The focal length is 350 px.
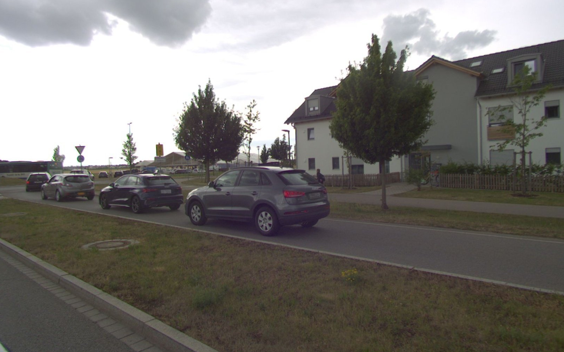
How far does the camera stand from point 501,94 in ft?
76.9

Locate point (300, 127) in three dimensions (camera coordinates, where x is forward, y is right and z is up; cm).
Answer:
(3507, 177, 480)

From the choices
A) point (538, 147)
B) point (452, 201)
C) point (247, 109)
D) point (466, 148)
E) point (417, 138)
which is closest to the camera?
point (417, 138)

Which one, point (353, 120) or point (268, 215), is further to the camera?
point (353, 120)

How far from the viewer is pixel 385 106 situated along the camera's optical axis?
13499 mm

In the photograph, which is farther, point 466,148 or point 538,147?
point 466,148

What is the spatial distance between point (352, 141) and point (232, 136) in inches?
354

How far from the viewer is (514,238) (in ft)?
24.3

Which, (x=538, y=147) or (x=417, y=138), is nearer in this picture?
(x=417, y=138)

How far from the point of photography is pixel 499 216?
1306 centimetres

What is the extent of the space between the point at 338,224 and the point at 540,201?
11.9m

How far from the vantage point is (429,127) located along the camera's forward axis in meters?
13.8

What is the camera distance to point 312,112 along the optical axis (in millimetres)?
34196

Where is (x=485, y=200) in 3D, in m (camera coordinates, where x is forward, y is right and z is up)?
(16.92, 9.55, -1.09)

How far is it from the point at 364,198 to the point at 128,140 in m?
27.8

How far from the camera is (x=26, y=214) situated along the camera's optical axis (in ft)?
39.4

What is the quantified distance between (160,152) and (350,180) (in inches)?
502

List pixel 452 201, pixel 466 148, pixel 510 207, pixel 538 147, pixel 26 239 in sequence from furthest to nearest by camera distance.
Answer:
pixel 466 148 > pixel 538 147 > pixel 452 201 > pixel 510 207 > pixel 26 239

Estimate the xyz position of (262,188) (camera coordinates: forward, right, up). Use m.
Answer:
(7.93, -0.45, -0.27)

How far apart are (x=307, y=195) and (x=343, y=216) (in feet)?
11.8

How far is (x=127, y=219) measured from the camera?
33.3 ft

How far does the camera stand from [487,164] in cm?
2477

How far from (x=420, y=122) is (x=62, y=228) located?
39.8 ft
